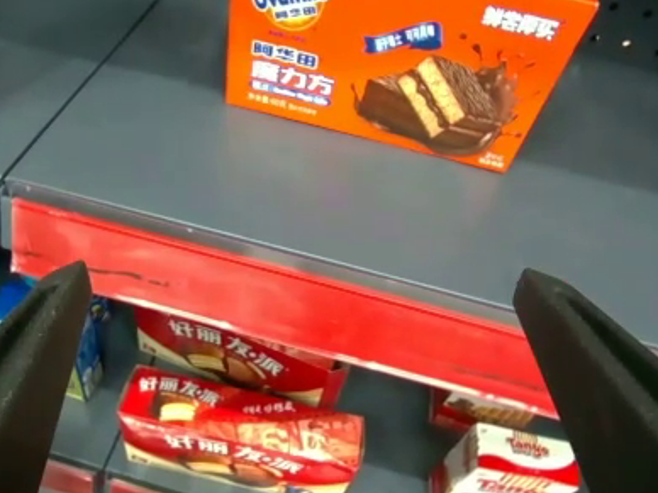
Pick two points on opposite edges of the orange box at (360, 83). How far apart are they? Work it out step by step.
Real span ≈ 17.5 cm
Opposite edges: (228, 83), (555, 83)
Span in the image = 555 - 228 = 327 px
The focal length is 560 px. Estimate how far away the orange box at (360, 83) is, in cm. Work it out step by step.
Depth = focal length · real span / span in the image = 560 · 17.5 / 327 = 30.0 cm
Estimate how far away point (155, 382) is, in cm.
55.4
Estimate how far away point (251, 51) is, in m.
0.309
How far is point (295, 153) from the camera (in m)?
0.320
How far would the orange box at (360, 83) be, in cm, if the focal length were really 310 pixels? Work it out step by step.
Depth = focal length · real span / span in the image = 310 · 17.5 / 327 = 16.6 cm
